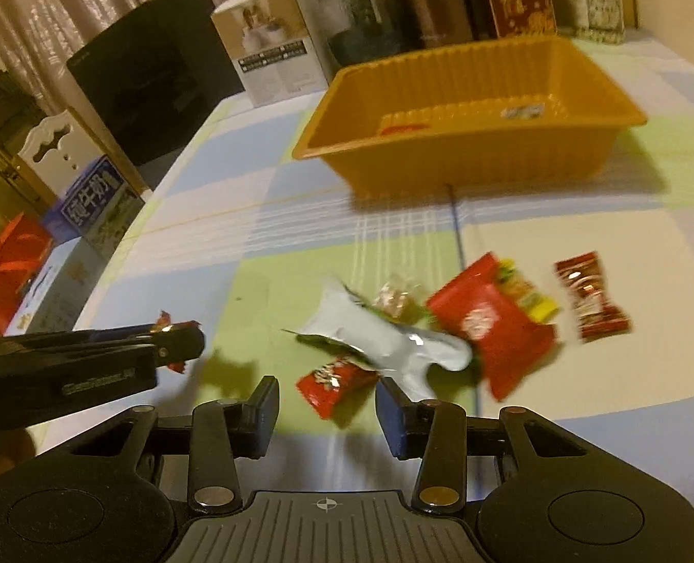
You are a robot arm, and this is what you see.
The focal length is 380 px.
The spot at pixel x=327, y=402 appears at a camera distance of 197 millimeters.
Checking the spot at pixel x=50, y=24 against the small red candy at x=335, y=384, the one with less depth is the small red candy at x=335, y=384.
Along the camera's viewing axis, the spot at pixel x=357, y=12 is 462 millimeters out.
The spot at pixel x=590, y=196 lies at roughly 246 millimeters from the camera.
